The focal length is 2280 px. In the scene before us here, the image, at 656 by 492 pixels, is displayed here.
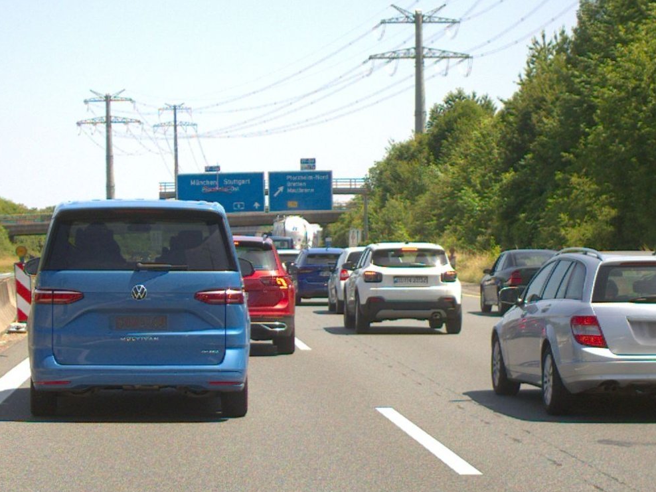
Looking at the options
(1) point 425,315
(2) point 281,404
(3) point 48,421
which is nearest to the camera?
(3) point 48,421

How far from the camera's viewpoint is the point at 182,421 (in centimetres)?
1923

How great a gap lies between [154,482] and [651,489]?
3.11 metres

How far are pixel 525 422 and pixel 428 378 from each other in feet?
21.4

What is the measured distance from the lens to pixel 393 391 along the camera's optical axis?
76.4ft

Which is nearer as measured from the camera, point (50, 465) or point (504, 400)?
point (50, 465)

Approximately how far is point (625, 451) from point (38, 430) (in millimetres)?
4720

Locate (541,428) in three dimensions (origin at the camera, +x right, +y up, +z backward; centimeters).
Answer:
(175, -149, -1873)

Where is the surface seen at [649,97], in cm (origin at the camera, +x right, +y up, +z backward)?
(1061, 489, -7603)

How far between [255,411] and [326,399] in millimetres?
2785

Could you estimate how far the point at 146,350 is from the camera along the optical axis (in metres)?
18.8

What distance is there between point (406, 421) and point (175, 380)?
6.77 feet

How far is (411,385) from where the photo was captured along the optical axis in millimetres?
24524

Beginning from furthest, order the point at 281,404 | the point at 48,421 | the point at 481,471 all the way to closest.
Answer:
the point at 281,404, the point at 48,421, the point at 481,471

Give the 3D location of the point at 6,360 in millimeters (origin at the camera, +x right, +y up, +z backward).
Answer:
(-4103, -1451, -28910)

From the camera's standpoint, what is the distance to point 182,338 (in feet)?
61.7

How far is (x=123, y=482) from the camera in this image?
14.4 m

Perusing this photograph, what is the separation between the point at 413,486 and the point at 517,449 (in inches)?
96.9

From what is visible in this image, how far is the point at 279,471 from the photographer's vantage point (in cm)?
1512

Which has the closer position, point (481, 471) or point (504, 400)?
point (481, 471)

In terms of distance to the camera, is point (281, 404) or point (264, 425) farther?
point (281, 404)

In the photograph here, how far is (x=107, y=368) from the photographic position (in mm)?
18752

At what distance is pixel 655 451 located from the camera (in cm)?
1668
